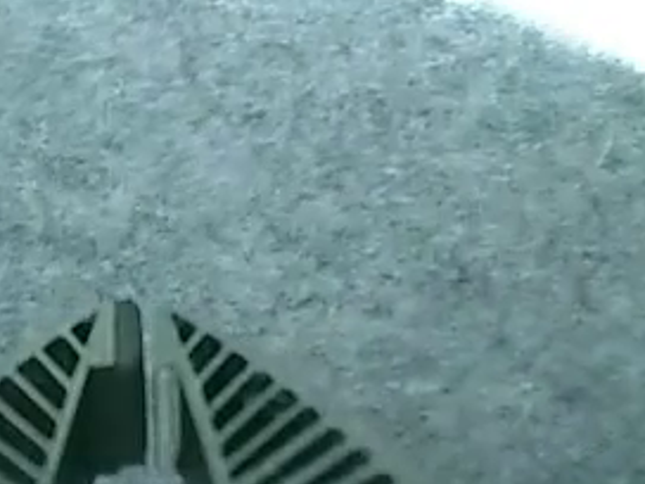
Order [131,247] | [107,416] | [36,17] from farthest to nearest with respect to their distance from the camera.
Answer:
[131,247]
[36,17]
[107,416]

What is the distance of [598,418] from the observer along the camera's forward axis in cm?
22.5

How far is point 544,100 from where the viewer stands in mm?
194

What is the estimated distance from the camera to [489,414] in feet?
0.734

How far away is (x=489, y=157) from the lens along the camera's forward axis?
0.199 metres

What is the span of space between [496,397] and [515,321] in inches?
0.69

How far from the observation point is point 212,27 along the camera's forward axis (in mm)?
184

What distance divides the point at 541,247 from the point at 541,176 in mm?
15

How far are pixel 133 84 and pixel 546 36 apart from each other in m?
0.073

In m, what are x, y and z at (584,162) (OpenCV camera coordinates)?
(0.047, -0.015, 0.200)

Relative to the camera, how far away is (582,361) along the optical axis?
0.219 m

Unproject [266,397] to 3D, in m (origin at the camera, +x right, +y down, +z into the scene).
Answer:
(-0.006, 0.016, 0.112)

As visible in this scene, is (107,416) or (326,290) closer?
(107,416)

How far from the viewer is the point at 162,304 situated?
0.209 metres

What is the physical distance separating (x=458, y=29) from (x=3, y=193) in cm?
8.8

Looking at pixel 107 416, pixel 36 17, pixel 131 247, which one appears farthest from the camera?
pixel 131 247

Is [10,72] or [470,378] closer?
[10,72]

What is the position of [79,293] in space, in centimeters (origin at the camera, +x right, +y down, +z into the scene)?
(-4.7, 1.0, 20.7)

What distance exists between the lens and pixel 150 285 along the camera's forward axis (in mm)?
207

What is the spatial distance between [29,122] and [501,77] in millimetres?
85

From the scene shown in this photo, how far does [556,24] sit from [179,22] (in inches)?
2.57

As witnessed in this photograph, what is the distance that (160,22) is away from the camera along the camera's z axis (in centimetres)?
18.3
